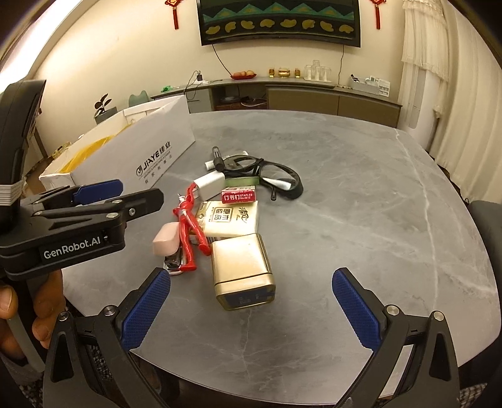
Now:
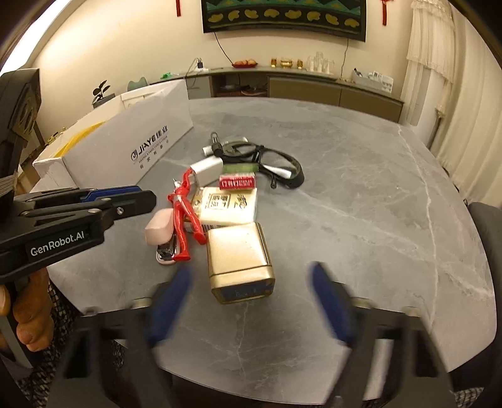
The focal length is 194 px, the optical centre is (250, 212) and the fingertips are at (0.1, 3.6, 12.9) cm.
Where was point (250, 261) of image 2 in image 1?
[252, 269]
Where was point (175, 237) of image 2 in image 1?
[181, 249]
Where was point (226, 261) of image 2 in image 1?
[229, 270]
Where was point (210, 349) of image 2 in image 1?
[215, 353]
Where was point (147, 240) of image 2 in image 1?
[155, 252]
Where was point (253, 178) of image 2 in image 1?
[253, 192]
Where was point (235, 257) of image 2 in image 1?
[238, 266]
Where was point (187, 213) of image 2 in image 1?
[192, 226]
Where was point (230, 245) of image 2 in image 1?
[232, 255]
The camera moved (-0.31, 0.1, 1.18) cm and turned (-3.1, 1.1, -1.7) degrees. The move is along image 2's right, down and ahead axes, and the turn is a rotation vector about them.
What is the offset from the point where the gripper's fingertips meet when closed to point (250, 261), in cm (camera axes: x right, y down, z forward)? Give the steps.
Match in image 1: (252, 269)
Lens distortion: small
With the camera's turn undone = (252, 269) rotated by (3.1, -1.1, 1.7) degrees = (247, 258)
Shift in x = 247 − 250 = -3 px, too small to triangulate
Depth by eye ≈ 13.6 cm
Right of the camera = (x − centre x) × depth / focal length = (250 − 250) × 13.6 / 194 = 0.0 cm
Down from the camera = (y − centre y) × depth / focal length = (261 − 212) × 13.6 / 194 = 3.4 cm
Offset = (right, down, depth) − fingertips = (0.0, 3.4, 13.6) − (0.1, 3.6, 12.9) = (-0.1, -0.2, 0.7) cm
Between the fingers? maybe
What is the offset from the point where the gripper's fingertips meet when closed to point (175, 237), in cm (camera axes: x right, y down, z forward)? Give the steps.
Match in image 1: (181, 249)
Lens distortion: small
With the camera's turn undone = (181, 249) rotated by (3.1, -1.1, 1.7) degrees = (176, 236)
Shift in x = 176 − 175 = 1 px, too small to triangulate
Depth by eye ≈ 19.1 cm
Right of the camera ≈ -7.9 cm
Down from the camera ≈ 2.5 cm
Offset = (right, down, depth) − fingertips = (-7.9, 2.5, 19.1) − (0.1, 3.6, 12.9) = (-8.0, -1.1, 6.2) cm
Between the fingers? no
